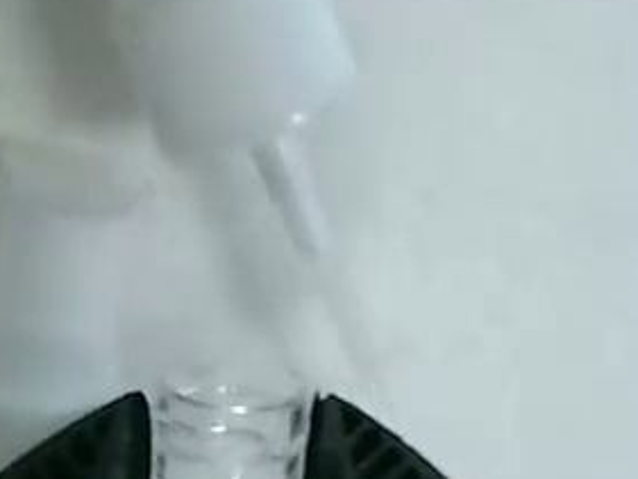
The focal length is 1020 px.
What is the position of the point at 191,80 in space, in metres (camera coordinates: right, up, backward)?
(-0.015, 0.019, -0.124)

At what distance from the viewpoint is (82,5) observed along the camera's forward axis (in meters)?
0.128

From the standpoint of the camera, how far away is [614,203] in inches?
6.08

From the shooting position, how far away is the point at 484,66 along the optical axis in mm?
144

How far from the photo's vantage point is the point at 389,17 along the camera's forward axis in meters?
0.138

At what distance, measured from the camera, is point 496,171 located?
0.487 feet

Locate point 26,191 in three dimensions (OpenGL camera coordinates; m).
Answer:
(-0.036, 0.006, -0.126)

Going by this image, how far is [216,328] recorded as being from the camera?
0.463ft

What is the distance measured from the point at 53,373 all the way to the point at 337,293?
41 mm

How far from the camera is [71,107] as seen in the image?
0.427 feet

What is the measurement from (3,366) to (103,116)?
1.37 inches

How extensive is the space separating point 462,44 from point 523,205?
0.025 meters

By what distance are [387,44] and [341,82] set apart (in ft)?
0.043

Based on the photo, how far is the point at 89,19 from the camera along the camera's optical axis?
0.129 m

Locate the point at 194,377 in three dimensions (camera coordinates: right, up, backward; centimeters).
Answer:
(-1.7, -1.9, -14.1)

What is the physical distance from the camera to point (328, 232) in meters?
0.142

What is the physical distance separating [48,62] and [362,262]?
1.96 inches
